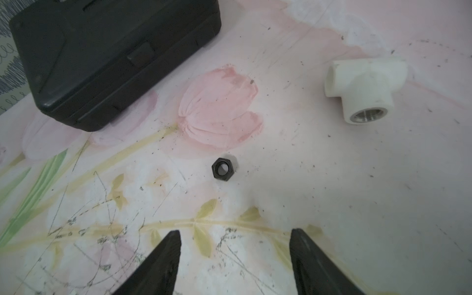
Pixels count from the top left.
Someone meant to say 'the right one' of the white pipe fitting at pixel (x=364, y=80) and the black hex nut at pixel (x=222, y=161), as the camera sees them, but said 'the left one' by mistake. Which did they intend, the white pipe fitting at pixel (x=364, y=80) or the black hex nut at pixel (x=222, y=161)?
the white pipe fitting
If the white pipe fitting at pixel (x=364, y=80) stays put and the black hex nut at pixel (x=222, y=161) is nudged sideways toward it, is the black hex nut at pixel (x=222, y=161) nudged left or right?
right
